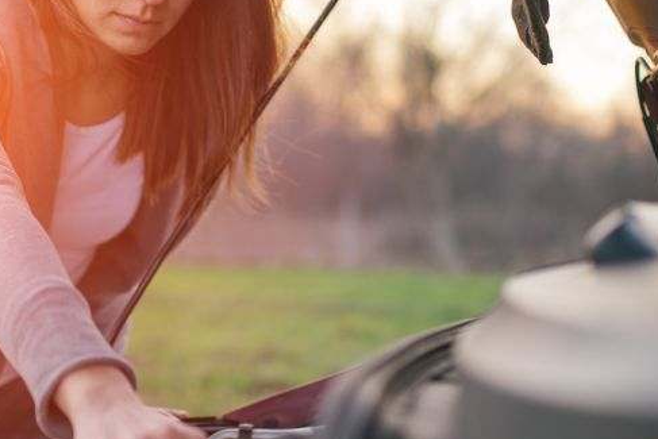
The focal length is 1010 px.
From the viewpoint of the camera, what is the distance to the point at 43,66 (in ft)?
7.26

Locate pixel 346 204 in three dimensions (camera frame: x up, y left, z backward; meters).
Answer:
(0.48, -0.50, -30.77)

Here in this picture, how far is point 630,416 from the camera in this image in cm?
71

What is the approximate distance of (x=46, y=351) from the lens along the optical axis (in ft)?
4.56

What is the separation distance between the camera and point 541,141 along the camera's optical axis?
1093 inches

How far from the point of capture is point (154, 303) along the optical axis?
13.0m

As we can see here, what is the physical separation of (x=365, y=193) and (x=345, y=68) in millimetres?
4072

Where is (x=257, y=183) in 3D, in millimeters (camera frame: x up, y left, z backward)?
(99, 194, -2706)

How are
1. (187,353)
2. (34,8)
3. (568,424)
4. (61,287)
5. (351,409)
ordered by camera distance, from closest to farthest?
(568,424), (351,409), (61,287), (34,8), (187,353)

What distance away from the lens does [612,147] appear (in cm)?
2430

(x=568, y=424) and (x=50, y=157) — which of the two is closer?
(x=568, y=424)

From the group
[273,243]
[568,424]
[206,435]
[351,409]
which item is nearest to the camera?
[568,424]

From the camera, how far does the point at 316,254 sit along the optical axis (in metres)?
28.2

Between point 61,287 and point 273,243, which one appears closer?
point 61,287

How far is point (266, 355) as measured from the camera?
28.5 ft

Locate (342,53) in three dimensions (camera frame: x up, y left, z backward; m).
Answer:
(4.79, -0.37, -28.85)

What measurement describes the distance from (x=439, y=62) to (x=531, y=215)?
4854mm

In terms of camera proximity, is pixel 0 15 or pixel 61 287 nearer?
pixel 61 287

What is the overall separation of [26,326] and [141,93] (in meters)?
1.15

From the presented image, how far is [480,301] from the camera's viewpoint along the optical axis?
13198 mm

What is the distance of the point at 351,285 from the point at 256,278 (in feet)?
6.95

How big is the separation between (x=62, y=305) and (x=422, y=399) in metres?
0.58

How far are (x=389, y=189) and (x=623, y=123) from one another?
34.5ft
